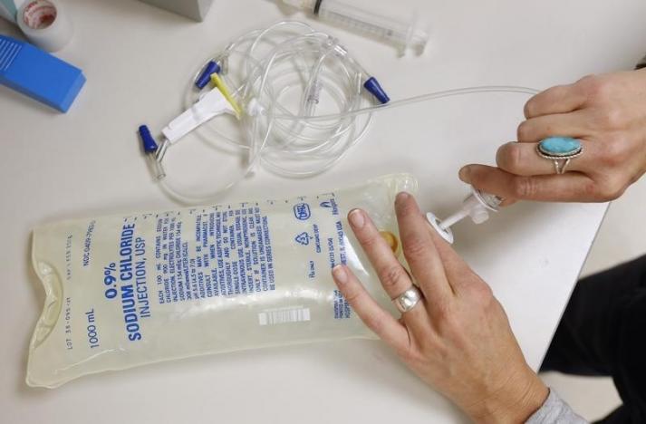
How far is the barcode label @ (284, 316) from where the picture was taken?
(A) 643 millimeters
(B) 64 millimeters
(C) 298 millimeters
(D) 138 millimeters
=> A
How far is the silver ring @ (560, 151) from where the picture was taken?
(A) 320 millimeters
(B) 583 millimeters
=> B
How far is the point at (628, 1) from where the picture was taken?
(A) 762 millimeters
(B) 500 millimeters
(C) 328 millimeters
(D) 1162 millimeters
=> A
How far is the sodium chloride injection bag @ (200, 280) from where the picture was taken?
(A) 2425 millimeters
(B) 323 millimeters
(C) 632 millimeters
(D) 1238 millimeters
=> C
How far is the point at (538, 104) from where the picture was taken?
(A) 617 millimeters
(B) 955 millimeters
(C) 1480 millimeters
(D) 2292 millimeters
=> A
